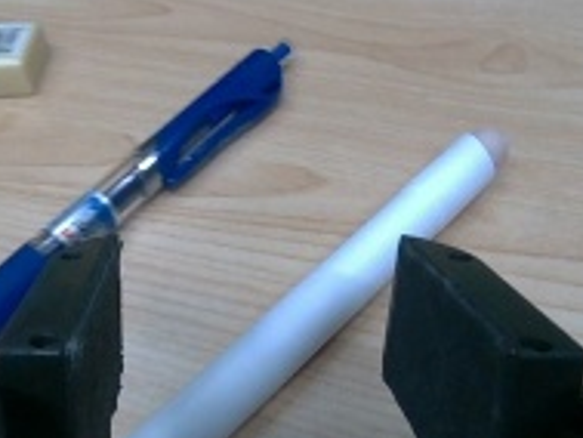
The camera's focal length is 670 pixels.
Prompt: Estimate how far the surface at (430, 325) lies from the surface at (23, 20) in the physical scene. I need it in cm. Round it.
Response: Approx. 19 cm

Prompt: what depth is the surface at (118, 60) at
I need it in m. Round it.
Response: Approx. 0.21 m

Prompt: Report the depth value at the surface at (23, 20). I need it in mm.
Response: Approx. 224 mm

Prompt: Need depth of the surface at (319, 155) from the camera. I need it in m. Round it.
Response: Approx. 0.18 m

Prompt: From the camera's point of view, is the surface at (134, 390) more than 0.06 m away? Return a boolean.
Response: True

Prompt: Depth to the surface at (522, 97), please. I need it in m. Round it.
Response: Approx. 0.19 m

